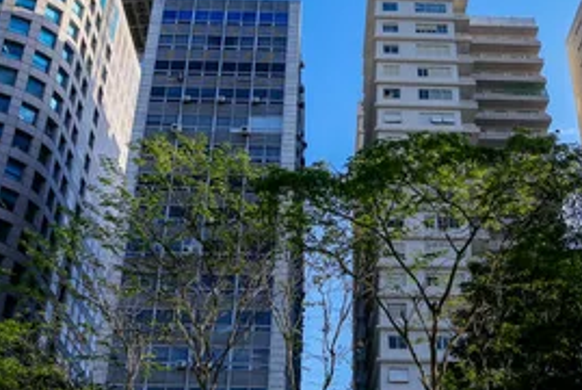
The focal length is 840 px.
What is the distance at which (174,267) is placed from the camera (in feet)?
67.7

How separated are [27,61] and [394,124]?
2575 centimetres

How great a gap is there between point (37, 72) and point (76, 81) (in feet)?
15.9

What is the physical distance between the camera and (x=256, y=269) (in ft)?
67.8

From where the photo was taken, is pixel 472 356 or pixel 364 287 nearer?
pixel 364 287

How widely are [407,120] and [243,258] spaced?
126ft

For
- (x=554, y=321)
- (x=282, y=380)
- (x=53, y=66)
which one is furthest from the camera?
(x=53, y=66)

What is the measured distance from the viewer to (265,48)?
64.1 metres

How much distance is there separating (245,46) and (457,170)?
4717 centimetres

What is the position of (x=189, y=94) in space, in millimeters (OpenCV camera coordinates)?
(-7337, -7357, 61566)

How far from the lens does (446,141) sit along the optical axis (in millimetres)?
18360

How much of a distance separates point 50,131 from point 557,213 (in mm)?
47182

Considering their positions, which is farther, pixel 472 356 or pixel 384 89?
pixel 384 89

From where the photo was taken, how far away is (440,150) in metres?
18.3

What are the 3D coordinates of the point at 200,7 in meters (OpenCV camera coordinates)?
(-7.14, -14.81, 66.30)

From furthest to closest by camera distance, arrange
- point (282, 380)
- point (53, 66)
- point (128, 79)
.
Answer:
1. point (128, 79)
2. point (53, 66)
3. point (282, 380)

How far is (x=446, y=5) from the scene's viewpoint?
2433 inches

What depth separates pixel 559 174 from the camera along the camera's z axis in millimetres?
19094

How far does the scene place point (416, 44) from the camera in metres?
60.0

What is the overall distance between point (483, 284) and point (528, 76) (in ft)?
162

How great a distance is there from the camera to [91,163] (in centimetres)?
6987

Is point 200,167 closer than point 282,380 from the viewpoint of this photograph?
Yes

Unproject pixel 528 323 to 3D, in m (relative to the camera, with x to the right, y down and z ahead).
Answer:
(6.48, 3.49, 22.80)
